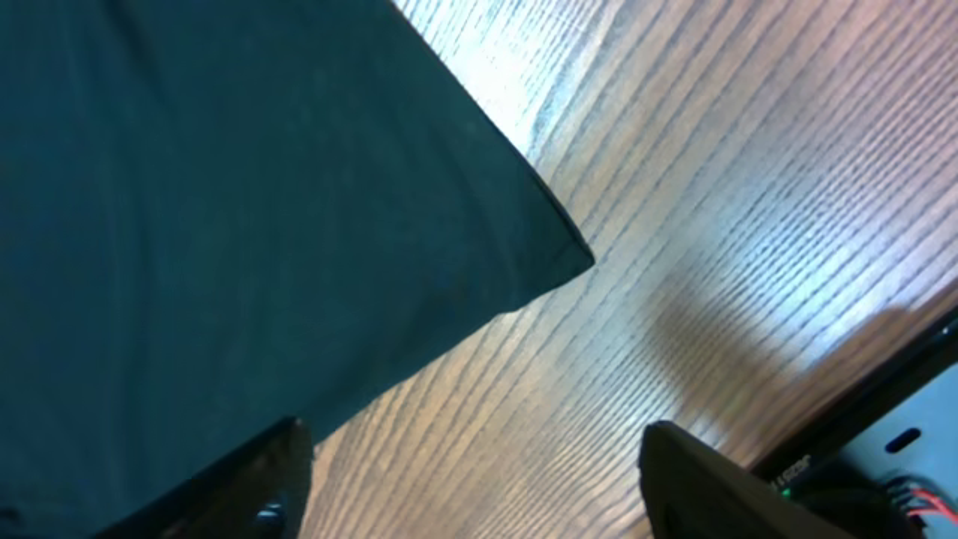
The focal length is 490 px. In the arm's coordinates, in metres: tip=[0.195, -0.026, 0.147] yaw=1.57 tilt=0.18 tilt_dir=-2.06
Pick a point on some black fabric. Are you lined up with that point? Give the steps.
Black fabric: pixel (280, 217)
Going straight down, the gripper lands at: (528, 232)
Offset right in the image ~ -0.134 m
Offset up in the image ~ 0.002 m
Image right, in the arm's axes = (cos(yaw), sin(yaw)) = (cos(1.57), sin(1.57)) = (0.001, 1.000)
Image up, in the arm's axes = (-sin(yaw), cos(yaw)) = (-1.000, 0.001)
Move = offset right * image right + offset up * image up = -0.134 * (0.001, 1.000) + 0.002 * (-1.000, 0.001) = (-0.002, -0.134) m
New position = tip + move = (0.195, -0.026) + (-0.002, -0.134) = (0.193, -0.160) m
Distance to move = sqrt((-0.002)**2 + (-0.134)**2) = 0.134 m
Lined up (within 0.02 m)? 0.134 >= 0.02, so no
